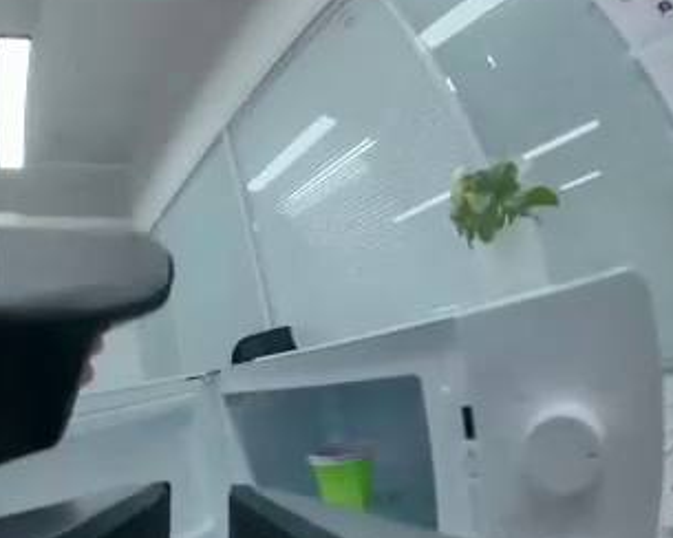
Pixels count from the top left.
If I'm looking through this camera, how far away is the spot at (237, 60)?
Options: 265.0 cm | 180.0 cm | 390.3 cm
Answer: 180.0 cm
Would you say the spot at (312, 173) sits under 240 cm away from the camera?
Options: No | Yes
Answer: Yes
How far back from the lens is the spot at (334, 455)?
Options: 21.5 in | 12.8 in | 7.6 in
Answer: 12.8 in
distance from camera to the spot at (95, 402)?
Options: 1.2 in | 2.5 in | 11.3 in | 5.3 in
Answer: 11.3 in
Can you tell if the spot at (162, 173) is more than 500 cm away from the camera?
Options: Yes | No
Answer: No
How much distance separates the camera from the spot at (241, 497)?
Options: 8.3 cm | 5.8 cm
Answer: 8.3 cm
